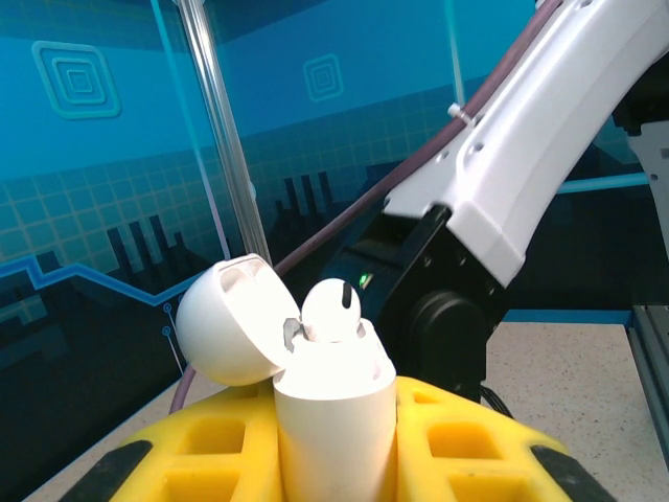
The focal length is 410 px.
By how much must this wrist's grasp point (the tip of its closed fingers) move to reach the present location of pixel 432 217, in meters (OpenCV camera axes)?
(0.039, -0.048, 0.076)

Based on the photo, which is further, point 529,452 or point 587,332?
point 587,332

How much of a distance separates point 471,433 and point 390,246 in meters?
0.121

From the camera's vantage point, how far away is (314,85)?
0.781 meters

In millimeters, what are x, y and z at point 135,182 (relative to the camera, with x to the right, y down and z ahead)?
(-357, -122, 726)

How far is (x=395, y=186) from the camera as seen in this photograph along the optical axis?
213mm

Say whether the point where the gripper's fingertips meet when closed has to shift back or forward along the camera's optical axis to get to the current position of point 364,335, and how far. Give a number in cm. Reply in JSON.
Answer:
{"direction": "back", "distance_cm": 1.9}

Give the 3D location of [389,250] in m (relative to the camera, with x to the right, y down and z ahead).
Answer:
(0.024, 0.000, 0.179)

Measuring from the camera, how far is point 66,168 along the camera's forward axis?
62.5cm

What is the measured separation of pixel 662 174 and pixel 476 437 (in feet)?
0.995

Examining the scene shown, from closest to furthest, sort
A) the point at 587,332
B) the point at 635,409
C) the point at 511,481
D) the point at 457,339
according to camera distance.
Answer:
the point at 511,481
the point at 457,339
the point at 635,409
the point at 587,332

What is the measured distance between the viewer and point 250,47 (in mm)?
814

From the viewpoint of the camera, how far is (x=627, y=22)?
194mm

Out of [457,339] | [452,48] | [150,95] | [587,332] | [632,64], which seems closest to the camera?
[457,339]

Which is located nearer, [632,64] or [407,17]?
[632,64]

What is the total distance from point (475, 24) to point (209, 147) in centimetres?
56.6

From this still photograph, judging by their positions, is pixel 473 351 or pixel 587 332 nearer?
pixel 473 351

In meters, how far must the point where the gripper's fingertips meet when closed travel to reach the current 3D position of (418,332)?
0.066

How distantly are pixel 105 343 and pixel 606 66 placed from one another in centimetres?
72.9

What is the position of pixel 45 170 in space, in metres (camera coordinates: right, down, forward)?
(-0.430, -0.118, 0.599)

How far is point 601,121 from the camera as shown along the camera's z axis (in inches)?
7.84

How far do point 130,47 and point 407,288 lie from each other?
2.602 feet

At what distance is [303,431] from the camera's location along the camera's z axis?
0.060m

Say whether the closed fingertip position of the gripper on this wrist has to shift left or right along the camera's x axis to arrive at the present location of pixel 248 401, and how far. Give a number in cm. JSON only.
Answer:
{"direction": "left", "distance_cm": 1.7}

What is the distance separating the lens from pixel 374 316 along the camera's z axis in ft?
0.513

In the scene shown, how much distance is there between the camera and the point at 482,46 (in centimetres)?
63.3

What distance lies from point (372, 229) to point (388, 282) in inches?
1.90
